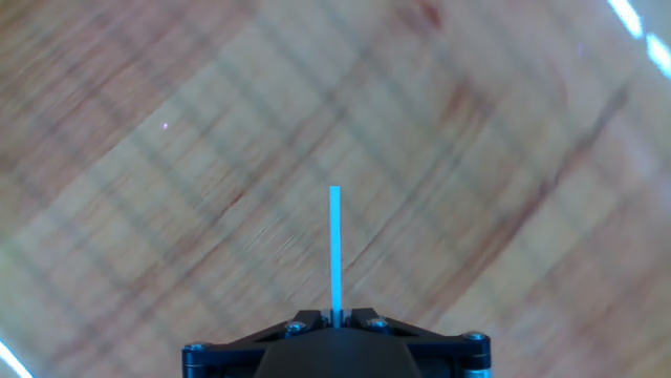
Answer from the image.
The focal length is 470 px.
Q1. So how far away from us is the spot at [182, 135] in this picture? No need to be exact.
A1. 34 centimetres.

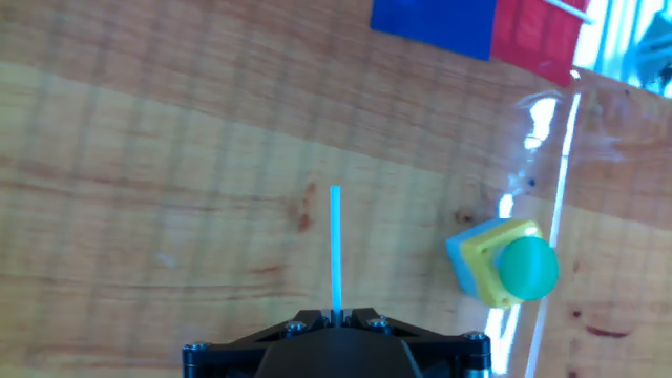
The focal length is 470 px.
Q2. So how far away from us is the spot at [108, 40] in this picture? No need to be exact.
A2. 44 centimetres.

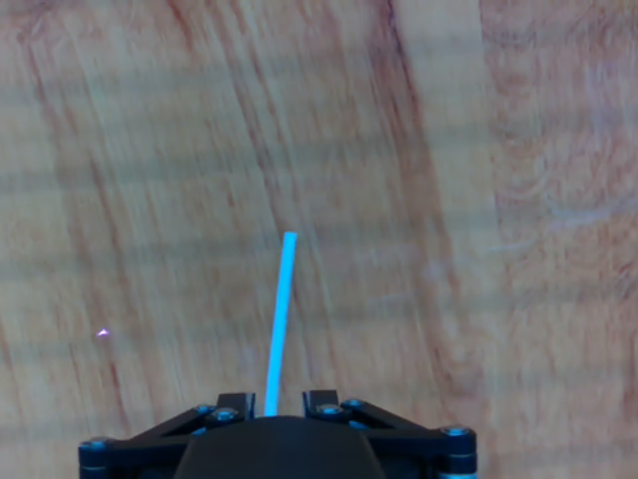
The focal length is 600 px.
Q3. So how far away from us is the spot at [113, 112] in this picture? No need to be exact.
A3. 28 centimetres.

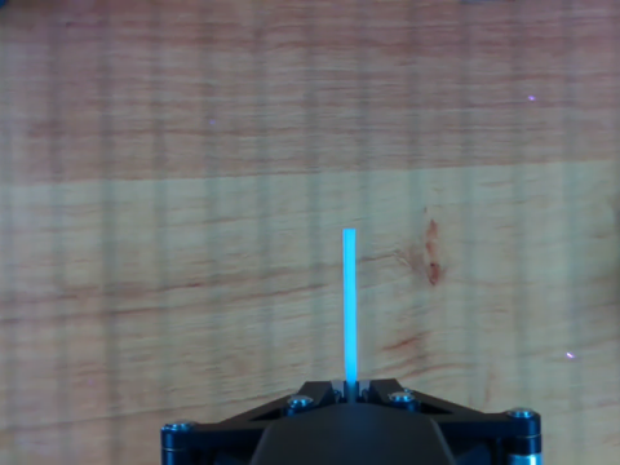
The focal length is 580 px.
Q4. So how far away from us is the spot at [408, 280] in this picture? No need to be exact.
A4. 46 centimetres.

